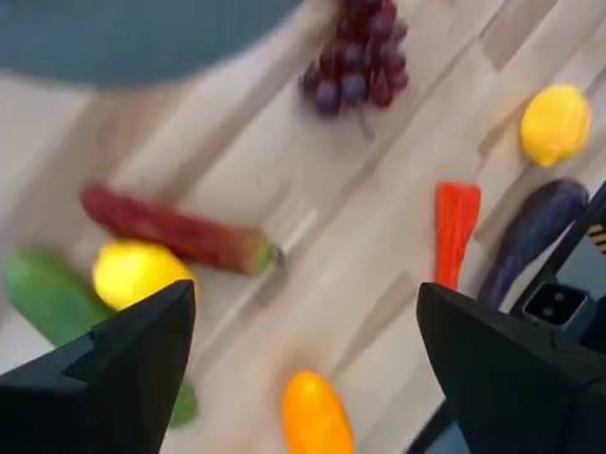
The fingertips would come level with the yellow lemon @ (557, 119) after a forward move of 27.2cm.
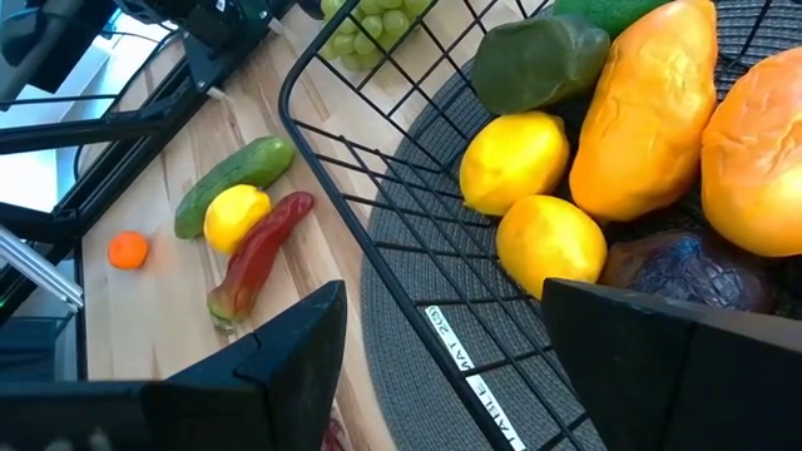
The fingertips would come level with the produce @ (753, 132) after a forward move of 5.6cm.
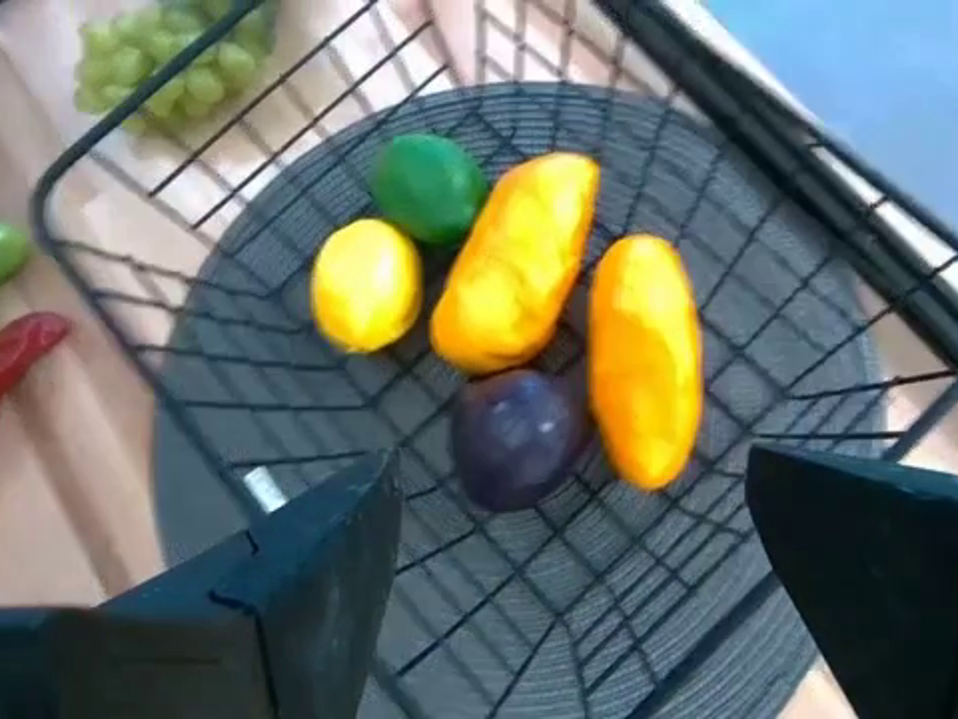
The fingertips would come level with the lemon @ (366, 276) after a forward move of 20.3cm.
